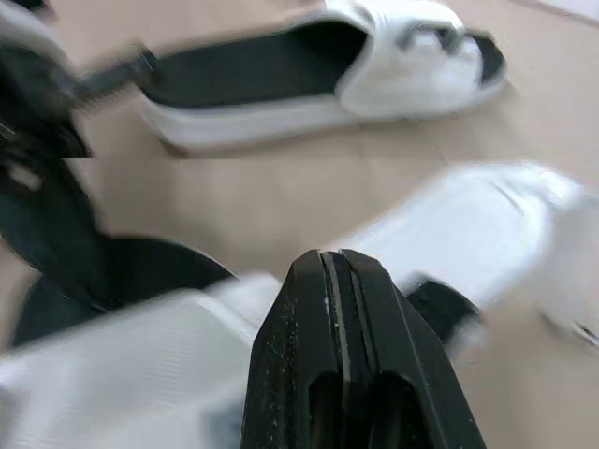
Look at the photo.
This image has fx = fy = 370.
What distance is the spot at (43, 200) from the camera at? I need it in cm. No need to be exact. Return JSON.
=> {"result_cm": 14}
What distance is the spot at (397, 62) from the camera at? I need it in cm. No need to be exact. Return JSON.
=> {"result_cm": 20}
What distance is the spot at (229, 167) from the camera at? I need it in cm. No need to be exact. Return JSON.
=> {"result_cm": 21}
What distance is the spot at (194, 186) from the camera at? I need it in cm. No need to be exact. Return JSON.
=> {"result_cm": 20}
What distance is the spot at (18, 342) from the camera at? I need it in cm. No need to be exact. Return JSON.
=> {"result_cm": 13}
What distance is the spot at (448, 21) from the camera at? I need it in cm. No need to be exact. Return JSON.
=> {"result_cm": 19}
